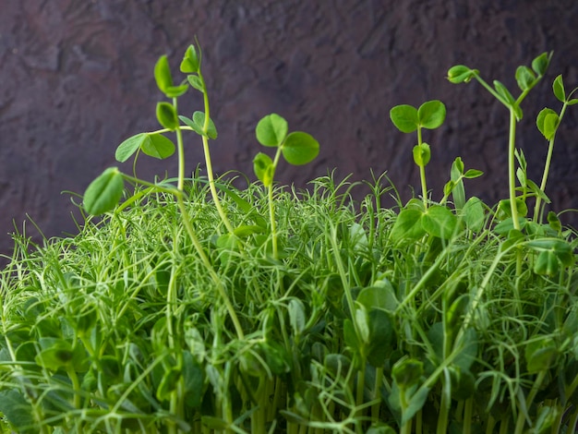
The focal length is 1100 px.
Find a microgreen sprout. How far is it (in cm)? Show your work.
Pixel: (511, 104)
Endpoints: (516, 69), (516, 228)
Apparent span = 228 - 69 = 159 px
Real span ≈ 6.7 cm
Depth = focal length × real span / apparent span = 1100 × 6.7 / 159 = 46.4 cm
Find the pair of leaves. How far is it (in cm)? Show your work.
Pixel: (424, 223)
Endpoints: (391, 229), (457, 219)
Apparent span = √((457 - 391)² + (229 - 219)²) = 67 px
Real span ≈ 2.9 cm
Depth = focal length × real span / apparent span = 1100 × 2.9 / 67 = 47.6 cm
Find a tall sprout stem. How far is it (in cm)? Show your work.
Pixel: (189, 225)
Endpoints: (174, 102), (239, 338)
Apparent span = √((239 - 174)² + (338 - 102)²) = 245 px
Real span ≈ 9.4 cm
Depth = focal length × real span / apparent span = 1100 × 9.4 / 245 = 42.2 cm
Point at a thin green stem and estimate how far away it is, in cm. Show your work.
Pixel: (209, 160)
Endpoints: (199, 69), (229, 232)
Apparent span = √((229 - 199)² + (232 - 69)²) = 166 px
Real span ≈ 7.3 cm
Depth = focal length × real span / apparent span = 1100 × 7.3 / 166 = 48.4 cm
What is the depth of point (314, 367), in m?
0.432
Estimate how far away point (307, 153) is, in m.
0.454
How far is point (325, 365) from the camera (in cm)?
43.2
